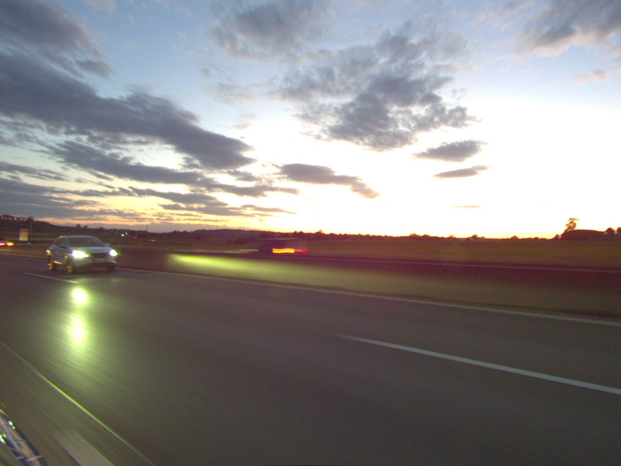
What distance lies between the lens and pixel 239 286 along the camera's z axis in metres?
12.0

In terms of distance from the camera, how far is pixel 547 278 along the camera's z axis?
25.6 feet

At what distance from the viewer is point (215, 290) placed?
36.3ft

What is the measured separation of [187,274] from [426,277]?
10338 mm

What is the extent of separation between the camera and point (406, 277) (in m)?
9.75

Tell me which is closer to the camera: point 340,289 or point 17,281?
point 340,289

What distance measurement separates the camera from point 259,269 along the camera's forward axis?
1343 centimetres

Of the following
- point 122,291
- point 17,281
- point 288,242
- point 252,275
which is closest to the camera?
point 122,291

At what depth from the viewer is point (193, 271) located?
15921mm

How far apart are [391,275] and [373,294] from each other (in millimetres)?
654

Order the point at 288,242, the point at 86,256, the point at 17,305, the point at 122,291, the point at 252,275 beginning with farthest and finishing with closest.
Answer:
1. the point at 288,242
2. the point at 86,256
3. the point at 252,275
4. the point at 122,291
5. the point at 17,305

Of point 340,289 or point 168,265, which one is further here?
point 168,265

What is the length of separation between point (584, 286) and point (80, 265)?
1992cm

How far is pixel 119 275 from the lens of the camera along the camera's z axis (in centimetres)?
1598

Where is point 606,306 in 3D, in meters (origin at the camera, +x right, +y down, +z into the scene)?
(5.36, 1.30, 7.04)

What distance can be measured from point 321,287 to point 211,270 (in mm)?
5782

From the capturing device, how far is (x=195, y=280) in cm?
1388

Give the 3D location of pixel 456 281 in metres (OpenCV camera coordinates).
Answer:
(3.37, 1.08, 8.93)

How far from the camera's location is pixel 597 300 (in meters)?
7.15

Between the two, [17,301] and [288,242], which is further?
[288,242]

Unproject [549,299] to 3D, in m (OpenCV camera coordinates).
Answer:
(4.69, 1.28, 7.62)

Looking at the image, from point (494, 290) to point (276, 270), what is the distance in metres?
6.77

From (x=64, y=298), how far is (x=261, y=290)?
500 centimetres
